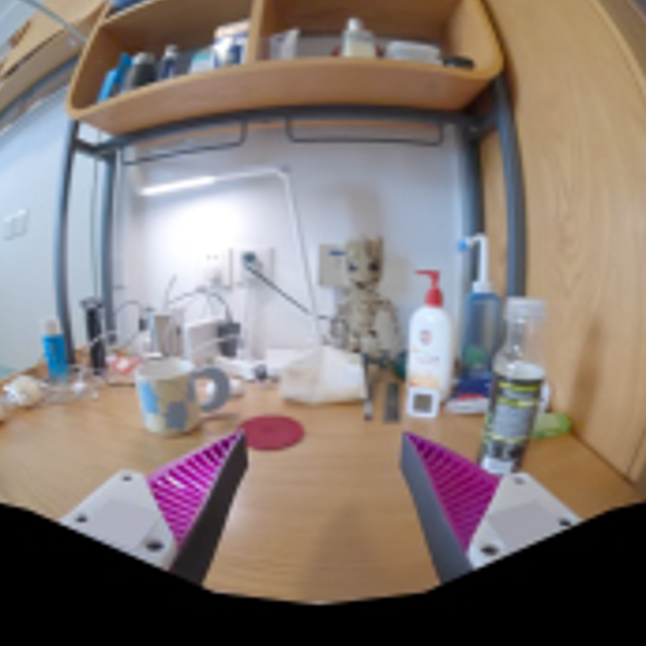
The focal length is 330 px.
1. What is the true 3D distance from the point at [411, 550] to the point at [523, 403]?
Roughly 16.6 cm in a straight line.
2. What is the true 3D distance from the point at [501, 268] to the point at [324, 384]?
Roughly 39.6 cm in a straight line.
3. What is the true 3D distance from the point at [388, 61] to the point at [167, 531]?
Roughly 56.7 cm in a straight line.
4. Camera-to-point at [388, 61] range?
Close to 37.5 cm.
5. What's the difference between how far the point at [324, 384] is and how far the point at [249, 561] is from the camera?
That's about 27.7 cm.
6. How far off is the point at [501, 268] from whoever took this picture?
Looks like 55.6 cm.
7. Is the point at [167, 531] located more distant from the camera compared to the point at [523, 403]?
no
